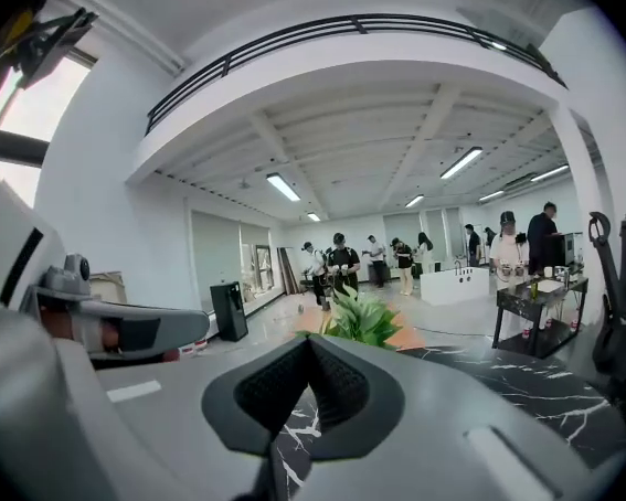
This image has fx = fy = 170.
Do you think the spot at <290, 108> or the spot at <226, 349> is closer to the camera?
spot at <290, 108>
The spot at <454, 353> and the spot at <347, 136>: distance? [m] Round it. Just the number.
2.4
Checking: how far is the spot at <445, 281> from my camera right now? [m] Round it. Just the number.
3.0
does the spot at <389, 132> exceed 1.1 meters in distance from the camera
Yes.
Straight-line distance, the spot at <418, 117> to the spot at <290, 108>? [m] Round it. Just the number.
1.6
Tell me if the spot at <347, 136> is beyond 3 meters from the camera.
No.
How far do you reckon the spot at <226, 349> is from the spot at <389, 132>? [m] Round it. Just the number.
4.2
is the camera less than 0.9 meters away from the spot at <454, 353>
Yes.
